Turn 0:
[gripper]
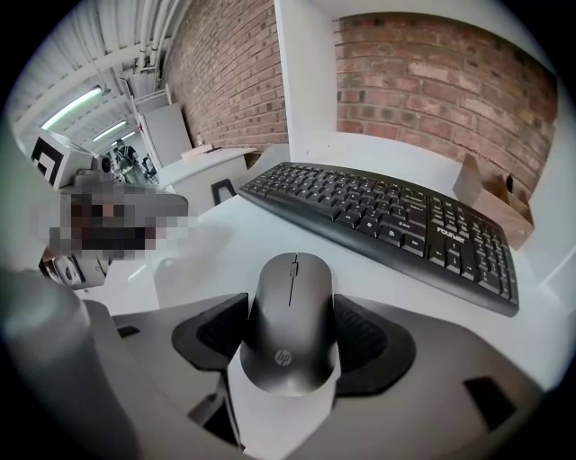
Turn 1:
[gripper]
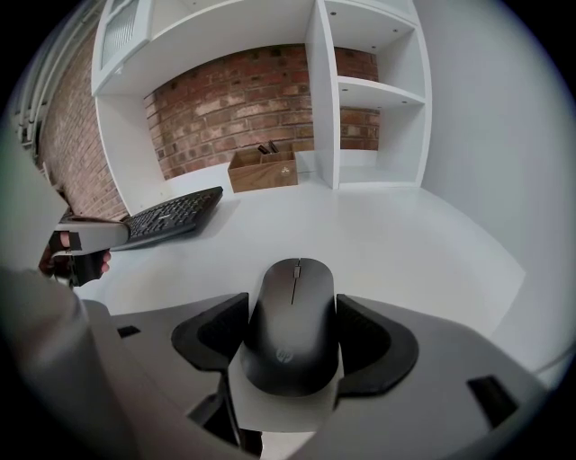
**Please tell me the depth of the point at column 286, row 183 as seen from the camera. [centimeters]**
About 37.4 cm

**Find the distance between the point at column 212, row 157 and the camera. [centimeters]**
About 52.7 cm

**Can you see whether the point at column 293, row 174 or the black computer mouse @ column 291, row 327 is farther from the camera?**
The point at column 293, row 174

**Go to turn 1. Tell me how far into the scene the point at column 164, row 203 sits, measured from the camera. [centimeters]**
About 27.7 cm

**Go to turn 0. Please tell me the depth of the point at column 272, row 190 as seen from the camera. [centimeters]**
About 21.3 cm

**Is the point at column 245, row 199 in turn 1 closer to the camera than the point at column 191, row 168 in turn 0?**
Yes

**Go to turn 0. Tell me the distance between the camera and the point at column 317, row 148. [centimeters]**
About 37.7 cm

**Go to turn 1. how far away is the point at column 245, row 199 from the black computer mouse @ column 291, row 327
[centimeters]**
About 31.2 cm

